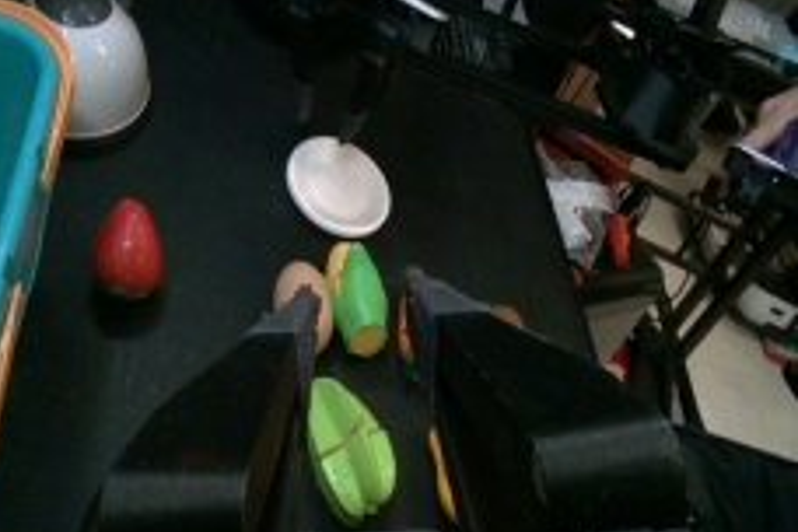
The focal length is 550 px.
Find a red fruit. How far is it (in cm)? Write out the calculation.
Location: (131, 246)
Edge pixels: (92, 248), (162, 248)
Size in pixels = 162 − 92 = 70 px
True size ≈ 4.4 cm
Depth = focal length × true size ÷ size in pixels = 550 × 4.4 ÷ 70 = 34.6 cm
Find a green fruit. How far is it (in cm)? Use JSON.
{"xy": [341, 439], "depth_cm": 33.6}
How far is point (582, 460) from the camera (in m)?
0.072
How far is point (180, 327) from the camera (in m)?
0.389
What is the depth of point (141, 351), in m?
0.369
